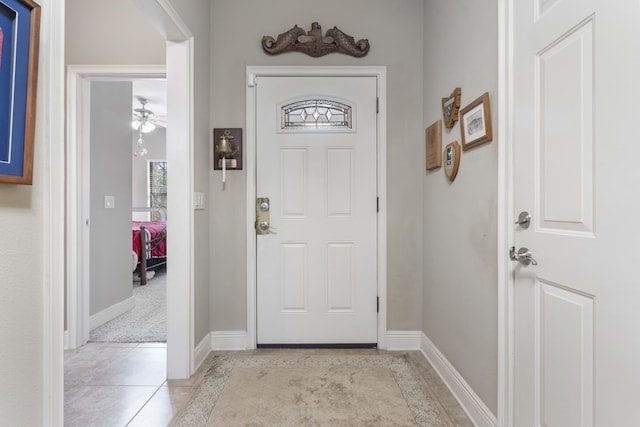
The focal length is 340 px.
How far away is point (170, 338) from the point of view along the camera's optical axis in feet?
6.85

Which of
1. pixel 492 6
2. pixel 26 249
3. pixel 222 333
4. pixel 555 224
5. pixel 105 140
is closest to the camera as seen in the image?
pixel 26 249

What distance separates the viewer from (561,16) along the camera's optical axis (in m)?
1.09

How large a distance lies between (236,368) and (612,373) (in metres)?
1.98

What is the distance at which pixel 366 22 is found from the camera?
2547mm

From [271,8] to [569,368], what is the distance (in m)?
2.77

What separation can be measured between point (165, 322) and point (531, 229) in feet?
9.89

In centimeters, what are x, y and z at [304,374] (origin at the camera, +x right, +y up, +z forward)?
(-10, -103, 214)

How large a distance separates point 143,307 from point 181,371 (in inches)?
68.2

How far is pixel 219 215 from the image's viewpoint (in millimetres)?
2543

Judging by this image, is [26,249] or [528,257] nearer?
[26,249]

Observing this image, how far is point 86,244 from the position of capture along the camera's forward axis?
2.73 meters

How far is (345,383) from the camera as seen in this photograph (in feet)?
6.66

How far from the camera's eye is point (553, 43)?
1127 millimetres

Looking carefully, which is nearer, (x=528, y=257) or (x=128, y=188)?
(x=528, y=257)

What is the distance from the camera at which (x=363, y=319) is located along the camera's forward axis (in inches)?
101

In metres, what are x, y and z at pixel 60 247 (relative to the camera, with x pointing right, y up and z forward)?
(-0.79, -0.10, 1.03)

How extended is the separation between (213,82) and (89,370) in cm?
217

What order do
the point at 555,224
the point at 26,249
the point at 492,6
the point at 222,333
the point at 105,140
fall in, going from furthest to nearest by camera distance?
the point at 105,140
the point at 222,333
the point at 492,6
the point at 555,224
the point at 26,249

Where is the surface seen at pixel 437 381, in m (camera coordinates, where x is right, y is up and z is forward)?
(0.72, -1.03, 2.06)

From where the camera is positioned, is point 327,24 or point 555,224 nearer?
point 555,224

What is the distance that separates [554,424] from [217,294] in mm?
2111

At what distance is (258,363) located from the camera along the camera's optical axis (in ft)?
7.57
